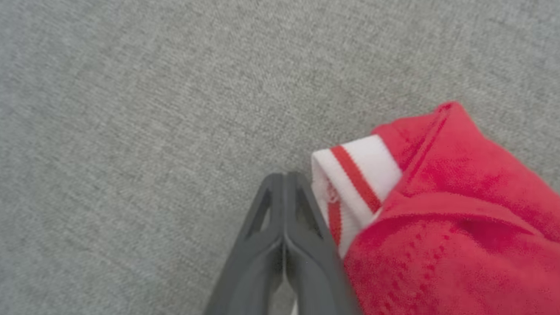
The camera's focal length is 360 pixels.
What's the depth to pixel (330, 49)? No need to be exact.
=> ~11 cm
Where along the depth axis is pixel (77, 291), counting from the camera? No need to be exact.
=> ~11 cm
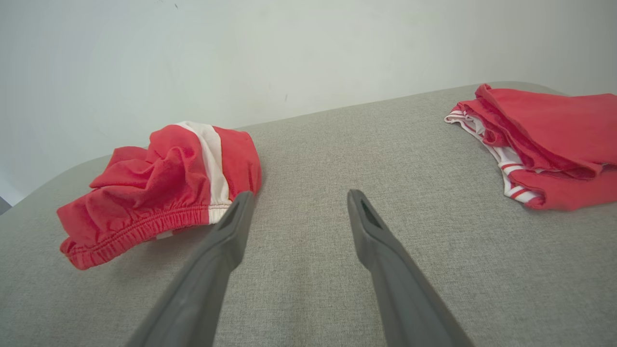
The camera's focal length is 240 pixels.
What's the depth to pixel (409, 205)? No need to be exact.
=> ~20 cm
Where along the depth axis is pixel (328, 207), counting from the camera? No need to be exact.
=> ~22 cm
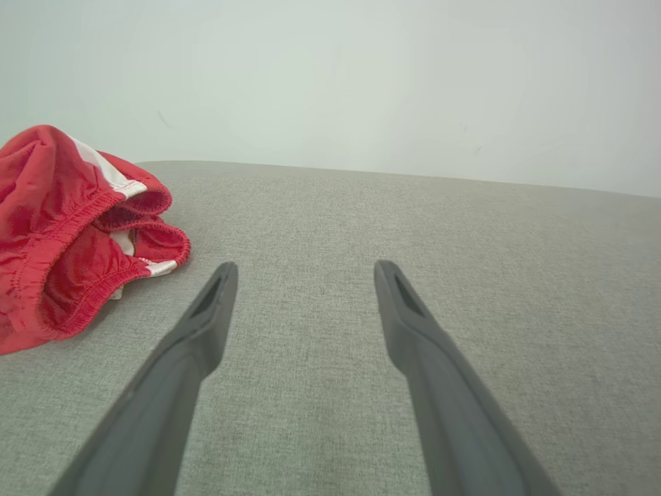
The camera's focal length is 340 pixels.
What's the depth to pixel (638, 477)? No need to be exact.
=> ~17 cm
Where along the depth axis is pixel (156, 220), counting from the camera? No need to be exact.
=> ~25 cm
